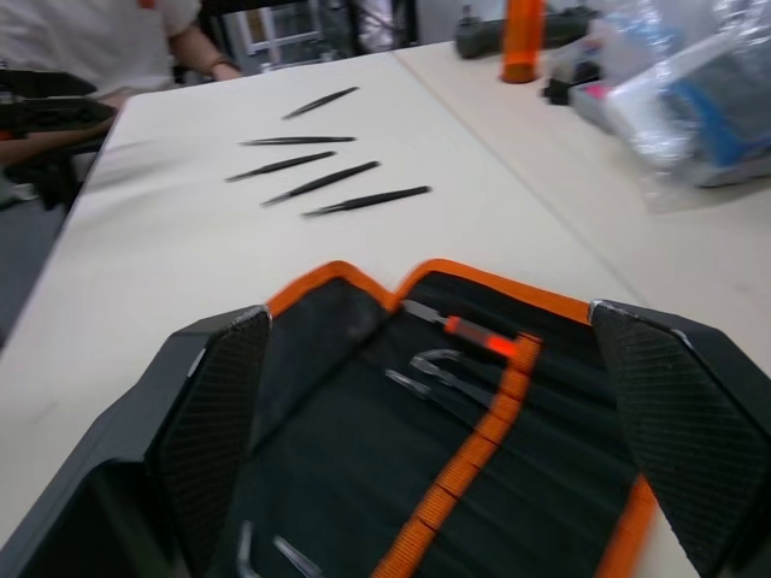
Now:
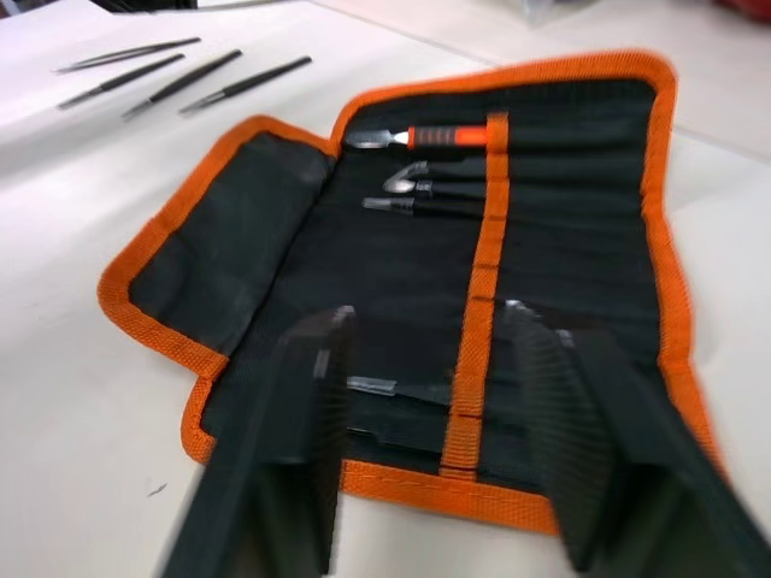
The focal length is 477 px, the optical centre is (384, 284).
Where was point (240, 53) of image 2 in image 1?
[376, 165]
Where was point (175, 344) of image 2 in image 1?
hidden
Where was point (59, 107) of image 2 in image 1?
[226, 180]
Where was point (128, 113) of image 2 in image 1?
[266, 202]
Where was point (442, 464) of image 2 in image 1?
out of view
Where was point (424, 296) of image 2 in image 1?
[385, 494]
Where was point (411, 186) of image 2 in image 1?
[434, 371]
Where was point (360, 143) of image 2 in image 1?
[413, 311]
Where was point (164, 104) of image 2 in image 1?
[297, 201]
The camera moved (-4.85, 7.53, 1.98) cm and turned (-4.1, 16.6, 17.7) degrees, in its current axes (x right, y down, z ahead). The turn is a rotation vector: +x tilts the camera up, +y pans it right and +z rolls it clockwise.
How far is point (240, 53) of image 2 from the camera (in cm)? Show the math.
Same point in image 1: (376, 165)
Lens distortion: small
With the camera's turn undone = (376, 165) rotated by (4.1, -16.6, -17.7) degrees = (188, 151)
Parallax in y = 151 − 53 = 98 px
Pixels from centre = 151 − 284 = -133 px
Depth = (focal length × move down − pixels from centre × move ahead) / parallax = (477 × 7.53 − (-133) × 1.98) / 98 = (3591.81 − (-263.34)) / 98 = 3855.15 / 98 = 39.3 cm
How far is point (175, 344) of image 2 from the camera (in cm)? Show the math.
Same point in image 1: hidden, so can't triangulate
Depth ≈ 17.0 cm
